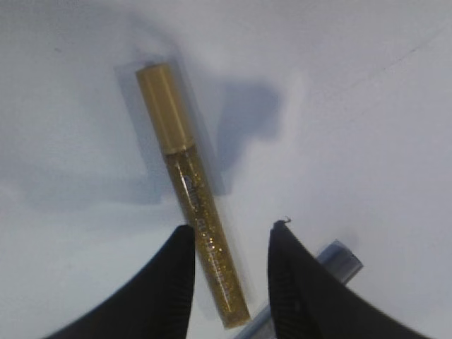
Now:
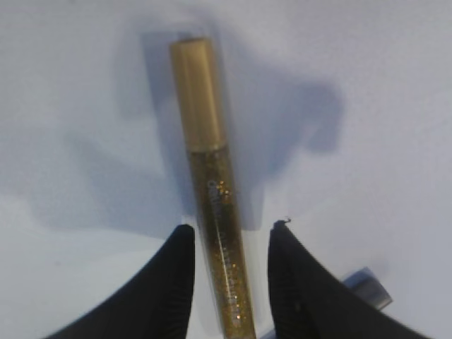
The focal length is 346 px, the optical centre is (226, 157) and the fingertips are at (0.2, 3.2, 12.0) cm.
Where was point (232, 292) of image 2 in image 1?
[218, 271]
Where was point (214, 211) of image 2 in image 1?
[191, 201]
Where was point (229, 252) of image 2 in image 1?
[210, 235]
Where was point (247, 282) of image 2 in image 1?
[231, 261]
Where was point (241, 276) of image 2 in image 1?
[225, 256]
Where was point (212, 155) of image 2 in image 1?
[183, 154]
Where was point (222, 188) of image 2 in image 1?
[195, 181]
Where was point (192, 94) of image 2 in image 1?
[158, 107]
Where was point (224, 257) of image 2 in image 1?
[206, 240]
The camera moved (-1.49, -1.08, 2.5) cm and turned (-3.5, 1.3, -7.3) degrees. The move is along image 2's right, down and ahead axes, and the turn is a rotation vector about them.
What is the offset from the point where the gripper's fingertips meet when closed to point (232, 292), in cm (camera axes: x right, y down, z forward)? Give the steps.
Same point in image 1: (218, 271)
Lens distortion: small
Corrected for the turn = (218, 271) rotated by (3.5, -1.3, 7.3) degrees = (198, 246)
Disparity in y = 246 - 292 = -46 px
Pixels from centre = 246 - 157 = 89 px
Depth = (focal length · move down - pixels from centre · move ahead) / disparity = (346 · (-1.08) - 89 · 2.5) / (-46) = (-373.68 - 222.5) / (-46) = -596.18 / (-46) = 13.0 cm
Right of the camera = (x - centre x) · depth / focal length = (232 - 226) · 13.0 / 346 = 0.2 cm
Down from the camera = (y - centre y) · depth / focal length = (292 - 157) · 13.0 / 346 = 5.1 cm
Offset = (right, down, depth) - fingertips = (0.2, 5.1, 13.0) - (0.2, 3.2, 12.0) = (0.0, 1.9, 1.0) cm
Would closing now pinch that exact spot? no
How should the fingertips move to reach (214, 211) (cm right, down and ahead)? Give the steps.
Same point in image 1: (191, 201)
Lens distortion: small
Corrected for the turn = (191, 201) rotated by (3.5, -1.3, 7.3) degrees = (179, 175)
Disparity in y = 175 - 211 = -36 px
Pixels from centre = 175 - 157 = 18 px
Depth = (focal length · move down - pixels from centre · move ahead) / disparity = (346 · (-1.08) - 18 · 2.5) / (-36) = (-373.68 - 45) / (-36) = -418.68 / (-36) = 11.6 cm
Right of the camera = (x - centre x) · depth / focal length = (214 - 226) · 11.6 / 346 = -0.4 cm
Down from the camera = (y - centre y) · depth / focal length = (211 - 157) · 11.6 / 346 = 1.8 cm
Offset = (right, down, depth) - fingertips = (-0.4, 1.8, 11.6) - (0.2, 3.2, 12.0) = (-0.6, -1.4, -0.4) cm
Would closing now pinch that exact spot? maybe
